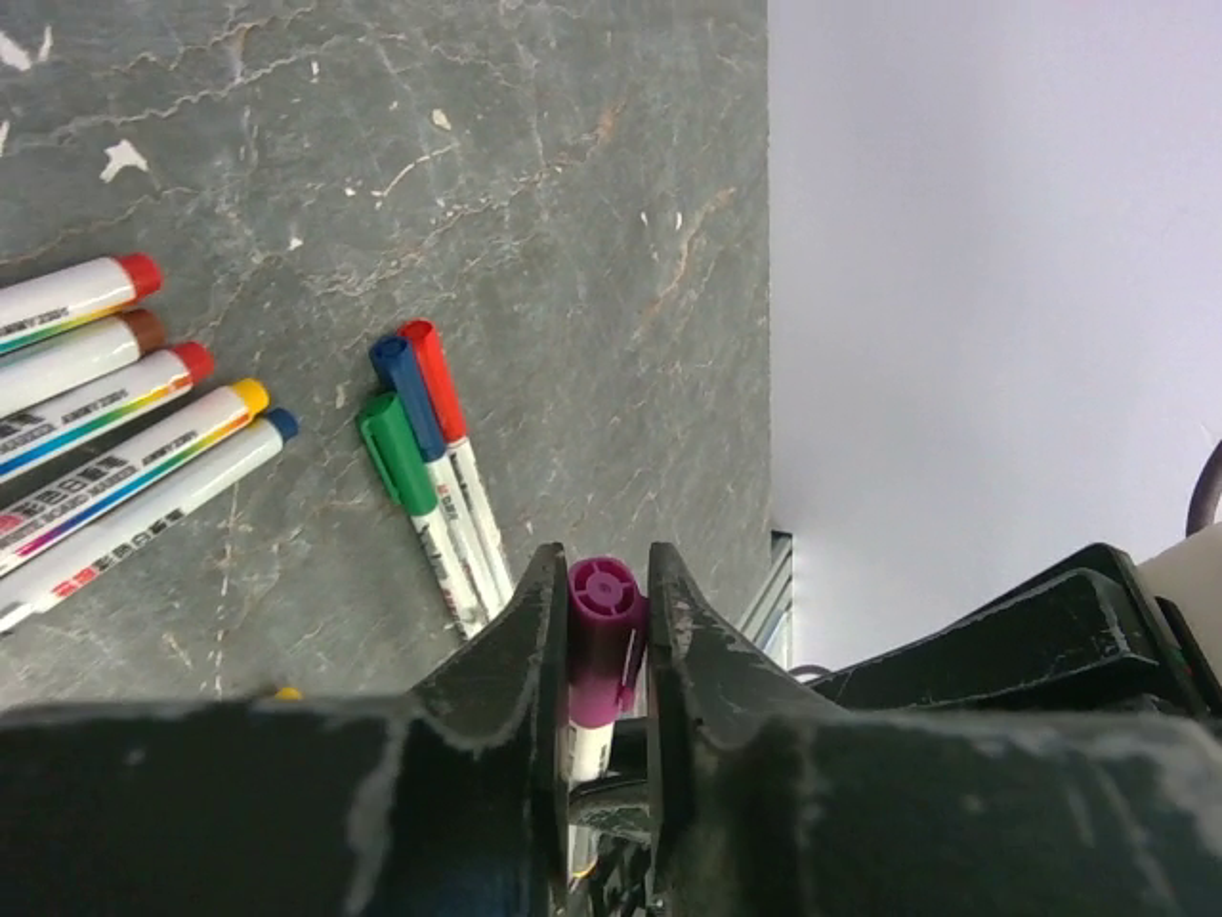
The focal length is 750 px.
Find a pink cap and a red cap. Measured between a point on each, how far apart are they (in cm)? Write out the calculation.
Pink cap: at (193, 354), depth ≈ 17.0 cm
Red cap: at (422, 333), depth ≈ 23.9 cm
Difference across the image ≈ 3.8 cm
Depth difference = 23.9 - 17.0 = 6.9 cm
Total distance = √(difference across the image² + depth difference²) = √(3.8² + 6.9²) = 7.9 cm
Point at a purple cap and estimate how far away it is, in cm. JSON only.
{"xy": [608, 610], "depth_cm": 12.3}
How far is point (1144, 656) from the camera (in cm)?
14.0
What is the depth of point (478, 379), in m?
0.280
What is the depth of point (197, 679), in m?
0.188
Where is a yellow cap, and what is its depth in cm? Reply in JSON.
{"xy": [249, 390], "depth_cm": 18.4}
